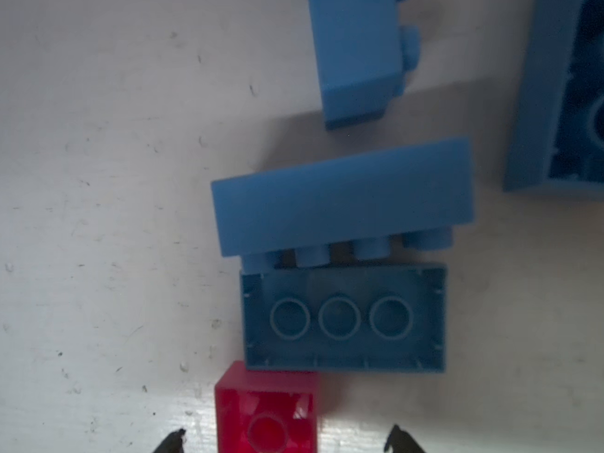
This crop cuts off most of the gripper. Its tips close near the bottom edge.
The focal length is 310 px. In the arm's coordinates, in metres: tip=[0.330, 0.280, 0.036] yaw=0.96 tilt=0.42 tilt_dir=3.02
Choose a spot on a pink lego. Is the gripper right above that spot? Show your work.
Pink lego: at (266, 434)
Where the gripper would land: (287, 439)
Gap right in the image ≈ -0.007 m
Gap up in the image ≈ 0.001 m
Image right, in the arm's axes = (cos(yaw), sin(yaw)) = (cos(0.96), sin(0.96)) = (0.574, 0.819)
Image up, in the arm's axes = (-sin(yaw), cos(yaw)) = (-0.819, 0.574)
Move = gap right * image right + gap up * image up = -0.007 * (0.574, 0.819) + 0.001 * (-0.819, 0.574) = (-0.005, -0.005) m
Target = tip + move = (0.330, 0.280) + (-0.005, -0.005) = (0.325, 0.275) m
Distance to move = sqrt((-0.005)^2 + (-0.005)^2) = 0.007 m
Lined up (within 0.02 m)? 0.007 < 0.02, so yes
